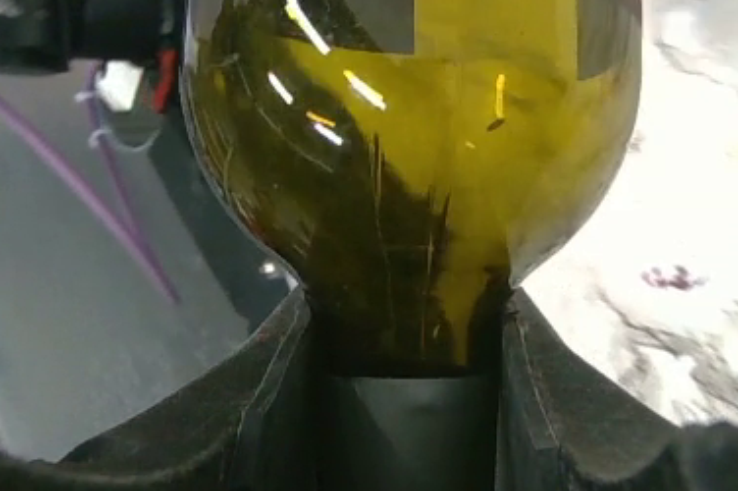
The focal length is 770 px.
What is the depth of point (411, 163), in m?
0.101
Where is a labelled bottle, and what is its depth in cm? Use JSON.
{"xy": [413, 59], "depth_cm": 9.7}
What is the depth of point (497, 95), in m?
0.100
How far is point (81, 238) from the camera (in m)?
0.587
